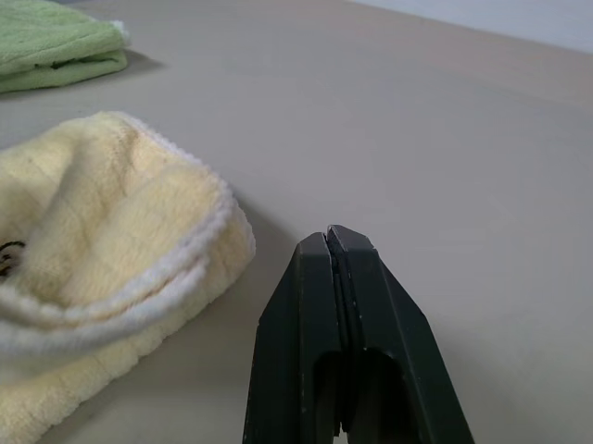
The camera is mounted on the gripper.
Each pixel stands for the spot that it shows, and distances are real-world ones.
Please estimate how far point (117,275) lies from point (95,265). No need to be exact.
Answer:
approximately 1 cm
Is the towel at (103,231) less than 5.5 cm from the camera?
Answer:
no
What depth would a depth sensor at the camera report for point (76,268)? No need to be exact.
Answer:
approximately 12 cm
ok so point (95,265) and point (339,238), which one is further away from the camera in this shot
Answer:
point (95,265)
What is the depth value of point (120,45)? No need to be exact.
Answer:
approximately 38 cm
Give me the direct distance from the towel at (103,231) to point (339,238). No need to be exact.
Answer:
approximately 9 cm
Depth ordering question: point (117,275) in front of point (337,251) relative to the camera?
Answer:
no
Depth to point (357,336), please. No need to be exact.
Answer:
approximately 6 cm
